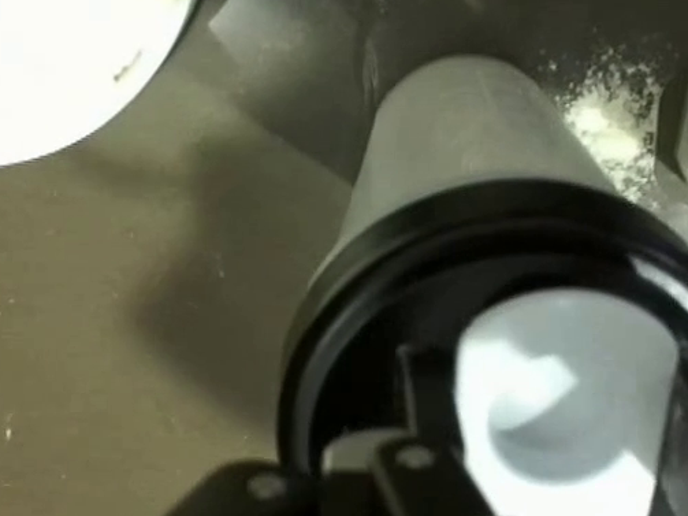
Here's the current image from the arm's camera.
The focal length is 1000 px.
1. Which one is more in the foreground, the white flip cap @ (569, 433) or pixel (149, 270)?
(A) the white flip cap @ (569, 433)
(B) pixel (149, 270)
A
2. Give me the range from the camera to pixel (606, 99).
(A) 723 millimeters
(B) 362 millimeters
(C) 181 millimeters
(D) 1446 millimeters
B
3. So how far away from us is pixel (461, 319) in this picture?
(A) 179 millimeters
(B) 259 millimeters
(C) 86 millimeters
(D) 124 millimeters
A
